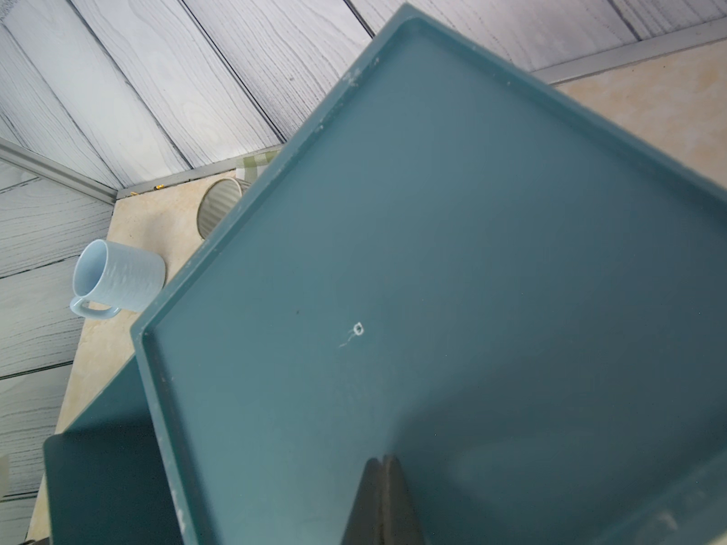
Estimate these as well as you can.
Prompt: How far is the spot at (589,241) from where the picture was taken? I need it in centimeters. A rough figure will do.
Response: 8 centimeters

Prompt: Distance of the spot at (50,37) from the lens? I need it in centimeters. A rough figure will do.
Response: 44 centimeters

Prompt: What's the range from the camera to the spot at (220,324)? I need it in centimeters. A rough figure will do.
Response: 15 centimeters

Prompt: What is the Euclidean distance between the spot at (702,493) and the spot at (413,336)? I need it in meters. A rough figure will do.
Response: 0.08 meters

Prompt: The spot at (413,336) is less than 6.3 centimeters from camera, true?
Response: nope

